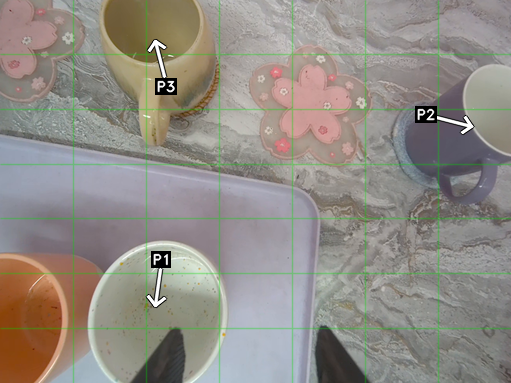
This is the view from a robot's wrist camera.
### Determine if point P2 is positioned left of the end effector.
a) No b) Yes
a

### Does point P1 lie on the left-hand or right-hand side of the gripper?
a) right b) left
b

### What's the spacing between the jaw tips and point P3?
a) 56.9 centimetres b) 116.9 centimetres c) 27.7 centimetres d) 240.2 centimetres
c

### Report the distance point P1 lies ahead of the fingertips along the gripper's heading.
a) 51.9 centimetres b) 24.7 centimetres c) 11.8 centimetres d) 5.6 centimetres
c

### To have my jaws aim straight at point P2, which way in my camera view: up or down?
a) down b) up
b

